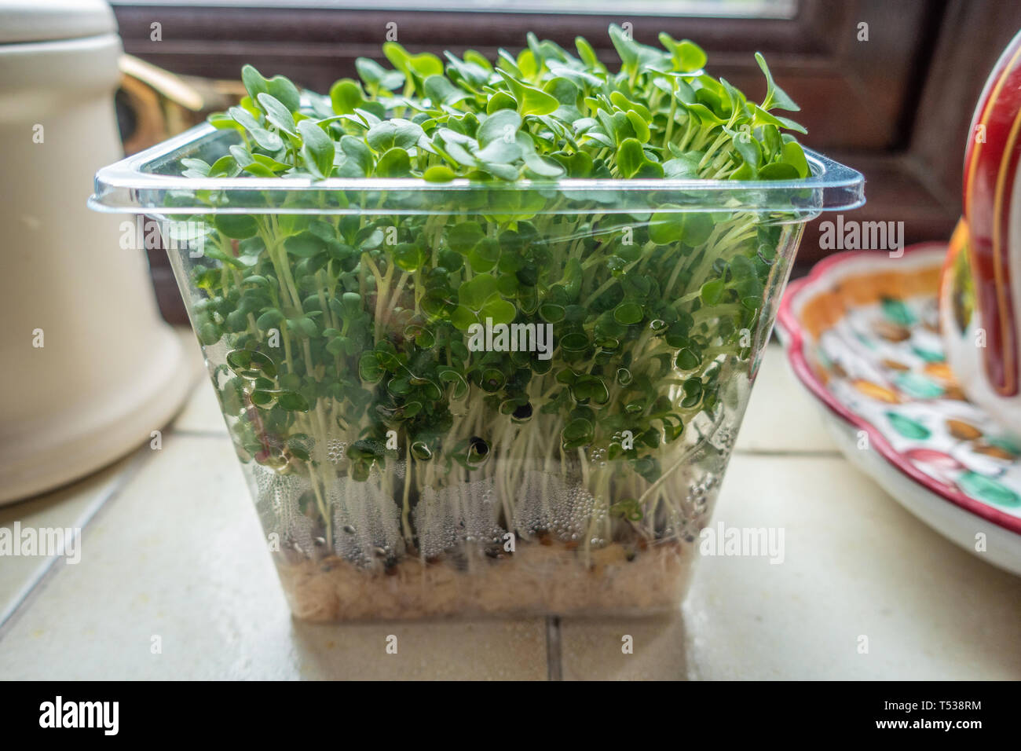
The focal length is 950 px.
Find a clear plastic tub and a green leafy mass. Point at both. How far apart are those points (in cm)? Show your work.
Clear plastic tub: pixel (476, 371), depth ≈ 12.1 cm
Green leafy mass: pixel (492, 261), depth ≈ 11.3 cm
Gap across the image ≈ 1.3 cm
Depth gap = 12.1 - 11.3 = 0.8 cm
Distance = sqrt(gap across the image^2 + depth gap^2) = sqrt(1.3^2 + 0.8^2) = 1.5 cm
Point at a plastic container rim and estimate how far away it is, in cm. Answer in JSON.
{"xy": [247, 196], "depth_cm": 11.0}
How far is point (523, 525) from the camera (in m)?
0.136
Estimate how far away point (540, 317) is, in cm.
11.8
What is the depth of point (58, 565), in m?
0.155
